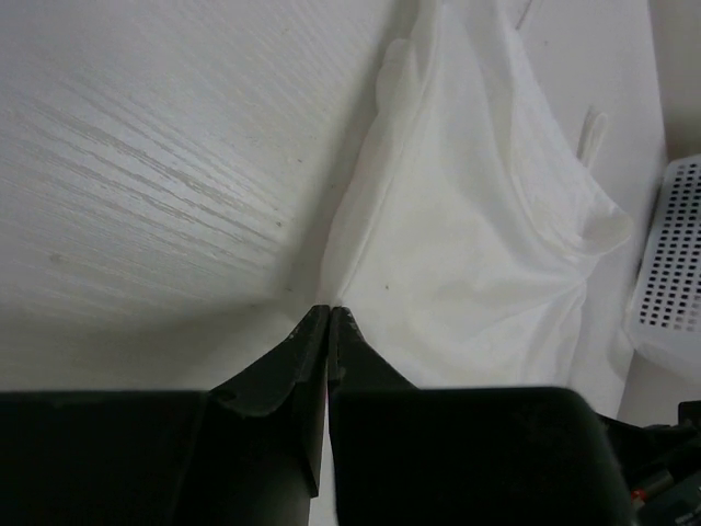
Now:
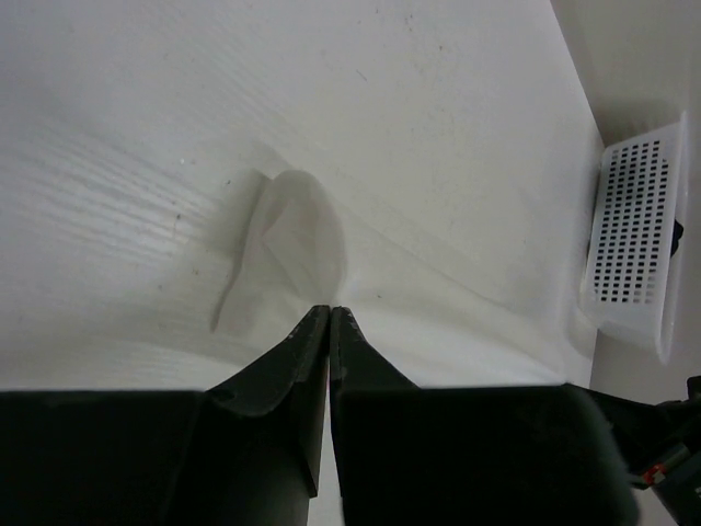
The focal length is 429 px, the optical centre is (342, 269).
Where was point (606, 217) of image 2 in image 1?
[663, 236]
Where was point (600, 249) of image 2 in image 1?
[654, 270]
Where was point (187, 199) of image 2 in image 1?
[289, 204]
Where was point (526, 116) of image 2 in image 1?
[608, 124]
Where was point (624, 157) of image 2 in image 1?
[691, 174]
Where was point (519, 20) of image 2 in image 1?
[618, 16]
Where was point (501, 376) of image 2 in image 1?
hidden
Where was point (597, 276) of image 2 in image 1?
[647, 298]
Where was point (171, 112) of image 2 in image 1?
[283, 99]
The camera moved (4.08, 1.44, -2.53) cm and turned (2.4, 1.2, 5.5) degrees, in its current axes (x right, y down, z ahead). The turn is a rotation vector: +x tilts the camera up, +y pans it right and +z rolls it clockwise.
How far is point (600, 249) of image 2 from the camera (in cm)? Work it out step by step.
Match in image 1: (654, 270)
Lens distortion: small
Without the rotation = (654, 270) rotated by (-2.4, -1.2, -5.5) degrees = (640, 259)
Parallax in x = 640 − 600 = 40 px
Pixels from centre = 640 − 342 = 298 px
Depth = (focal length × move right − pixels from centre × move ahead) ÷ parallax = (429 × 4.08 − 298 × (-2.53)) ÷ 40 = (1750.32 − (-753.94)) ÷ 40 = 2504.26 ÷ 40 = 62.6 cm
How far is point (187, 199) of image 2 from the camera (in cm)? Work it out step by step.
Match in image 1: (289, 204)
Lens distortion: small
Without the rotation = (289, 204) rotated by (-2.4, -1.2, -5.5) degrees = (275, 228)
Parallax in x = 275 − 187 = 88 px
Pixels from centre = 275 − 342 = -67 px
Depth = (focal length × move right − pixels from centre × move ahead) ÷ parallax = (429 × 4.08 − (-67) × (-2.53)) ÷ 88 = (1750.32 − 169.51) ÷ 88 = 1580.81 ÷ 88 = 18.0 cm
